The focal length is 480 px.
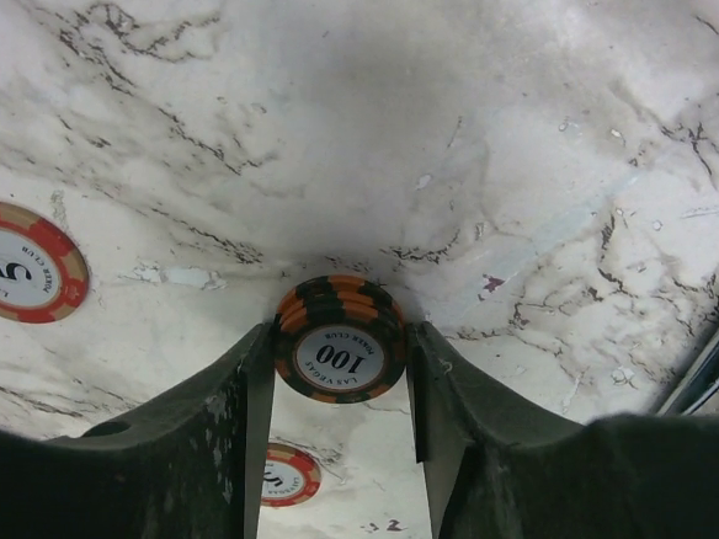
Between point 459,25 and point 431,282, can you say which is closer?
point 459,25

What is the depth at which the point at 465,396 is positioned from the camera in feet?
0.283

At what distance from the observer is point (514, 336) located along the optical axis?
15.0 centimetres

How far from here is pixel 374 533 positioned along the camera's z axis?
221 millimetres

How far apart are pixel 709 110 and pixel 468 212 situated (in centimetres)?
6.0

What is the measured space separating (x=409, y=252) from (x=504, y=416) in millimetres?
66

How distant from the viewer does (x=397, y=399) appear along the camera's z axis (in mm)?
168

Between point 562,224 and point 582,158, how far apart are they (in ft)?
0.061

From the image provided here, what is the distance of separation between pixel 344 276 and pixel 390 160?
0.121 feet

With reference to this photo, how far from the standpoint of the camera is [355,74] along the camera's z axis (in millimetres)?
108

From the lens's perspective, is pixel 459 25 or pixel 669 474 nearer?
pixel 669 474

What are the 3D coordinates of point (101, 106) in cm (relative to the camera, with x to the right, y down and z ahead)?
(-6.0, -3.8, 11.3)

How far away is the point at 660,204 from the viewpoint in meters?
0.124

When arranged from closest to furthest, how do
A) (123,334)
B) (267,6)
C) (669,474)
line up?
(669,474) < (267,6) < (123,334)

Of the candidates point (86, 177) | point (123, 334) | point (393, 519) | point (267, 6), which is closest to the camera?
point (267, 6)

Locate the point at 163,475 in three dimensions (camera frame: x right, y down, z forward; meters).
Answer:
(-0.026, 0.027, 0.064)

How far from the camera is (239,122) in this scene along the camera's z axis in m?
0.115

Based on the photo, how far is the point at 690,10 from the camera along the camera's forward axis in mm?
98

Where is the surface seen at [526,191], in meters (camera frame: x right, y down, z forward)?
(0.043, -0.020, 0.123)

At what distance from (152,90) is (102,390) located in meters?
0.110

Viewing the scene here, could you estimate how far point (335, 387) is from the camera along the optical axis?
0.145m

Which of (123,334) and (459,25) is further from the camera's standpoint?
(123,334)
